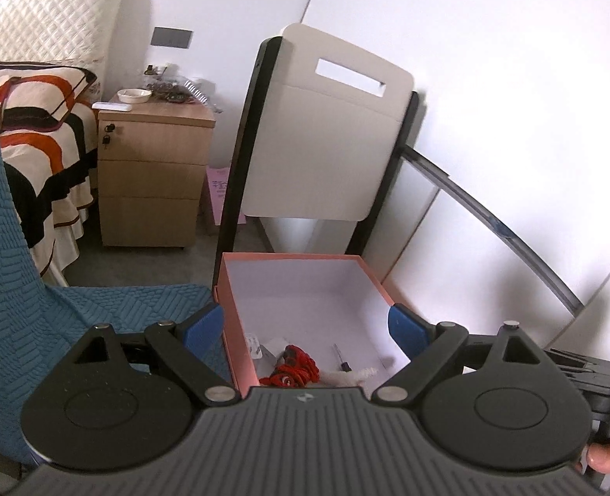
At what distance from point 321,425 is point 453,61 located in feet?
2.147

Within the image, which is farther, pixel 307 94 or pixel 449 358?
pixel 307 94

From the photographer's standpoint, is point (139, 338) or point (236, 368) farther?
point (236, 368)

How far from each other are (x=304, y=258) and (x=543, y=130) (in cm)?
50.9

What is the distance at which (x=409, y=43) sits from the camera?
55.0 centimetres

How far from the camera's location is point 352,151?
52.1 centimetres

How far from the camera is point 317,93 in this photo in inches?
16.75

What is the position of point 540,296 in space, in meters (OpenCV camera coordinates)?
(0.371, 0.080, 0.342)

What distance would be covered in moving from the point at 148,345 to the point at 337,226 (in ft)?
2.543

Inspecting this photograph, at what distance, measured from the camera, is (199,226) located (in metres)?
1.323

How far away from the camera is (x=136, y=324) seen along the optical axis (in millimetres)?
444

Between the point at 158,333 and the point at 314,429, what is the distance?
0.204ft

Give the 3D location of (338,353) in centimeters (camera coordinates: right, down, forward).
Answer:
(6.5, 20.5, 54.2)

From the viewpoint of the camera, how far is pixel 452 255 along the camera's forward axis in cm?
49.5

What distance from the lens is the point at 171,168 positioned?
0.913 meters

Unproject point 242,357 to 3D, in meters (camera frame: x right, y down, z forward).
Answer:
(-0.087, 0.151, 0.378)

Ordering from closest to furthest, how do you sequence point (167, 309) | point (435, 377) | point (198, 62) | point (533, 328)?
1. point (435, 377)
2. point (533, 328)
3. point (167, 309)
4. point (198, 62)

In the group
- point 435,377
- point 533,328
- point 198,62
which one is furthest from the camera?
point 198,62

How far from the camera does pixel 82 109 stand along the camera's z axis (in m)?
0.702

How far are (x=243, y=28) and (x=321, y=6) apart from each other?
1.163 ft

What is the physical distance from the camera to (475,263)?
1.482 ft

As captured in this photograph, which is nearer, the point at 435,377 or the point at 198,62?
the point at 435,377
